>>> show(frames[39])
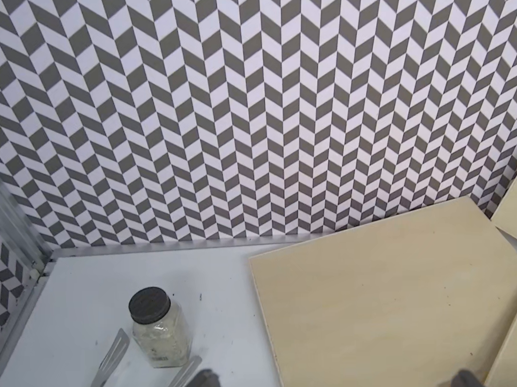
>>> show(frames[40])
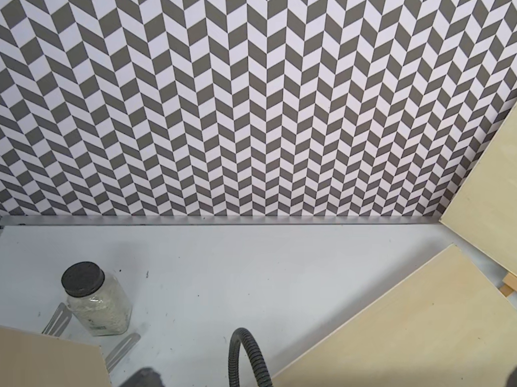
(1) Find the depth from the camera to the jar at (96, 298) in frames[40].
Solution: The camera is 441 mm from the jar at (96, 298) in frames[40].
